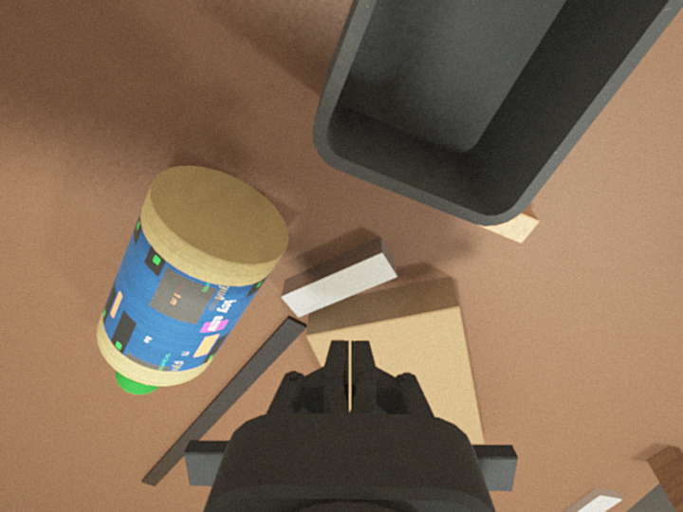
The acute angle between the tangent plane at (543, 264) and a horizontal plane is 0°.
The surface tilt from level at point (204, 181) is 90°.
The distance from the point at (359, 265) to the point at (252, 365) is 134 millimeters.
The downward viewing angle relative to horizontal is 54°.
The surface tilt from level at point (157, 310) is 10°.
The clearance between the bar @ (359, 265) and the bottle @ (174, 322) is 21 millimeters.
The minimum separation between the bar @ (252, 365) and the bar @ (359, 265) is 18 millimeters.
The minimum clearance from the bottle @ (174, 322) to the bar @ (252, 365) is 40 millimeters.
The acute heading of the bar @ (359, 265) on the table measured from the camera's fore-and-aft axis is 58°.
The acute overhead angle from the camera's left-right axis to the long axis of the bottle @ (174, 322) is 58°.
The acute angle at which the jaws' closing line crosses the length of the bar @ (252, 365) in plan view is 54°.
